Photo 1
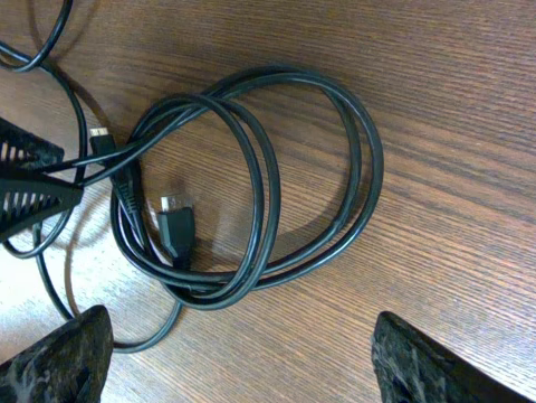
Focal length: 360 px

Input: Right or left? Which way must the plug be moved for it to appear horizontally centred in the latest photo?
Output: Right
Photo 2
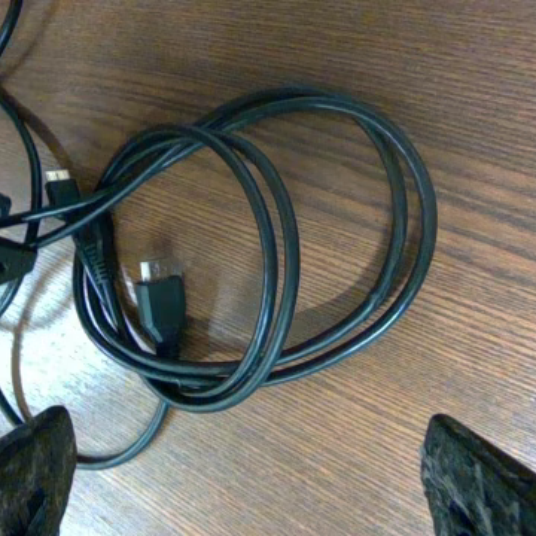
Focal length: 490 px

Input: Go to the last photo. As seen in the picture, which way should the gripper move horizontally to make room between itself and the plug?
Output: Right
